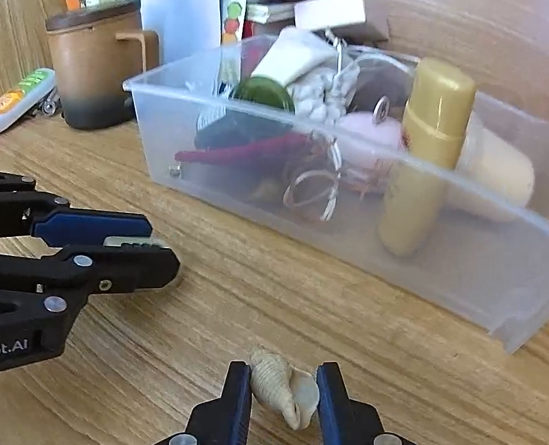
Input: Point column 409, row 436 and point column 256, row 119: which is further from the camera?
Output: point column 256, row 119
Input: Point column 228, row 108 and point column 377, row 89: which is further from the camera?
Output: point column 377, row 89
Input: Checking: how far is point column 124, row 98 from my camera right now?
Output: about 29.7 centimetres
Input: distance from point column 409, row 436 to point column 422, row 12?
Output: about 37.2 centimetres
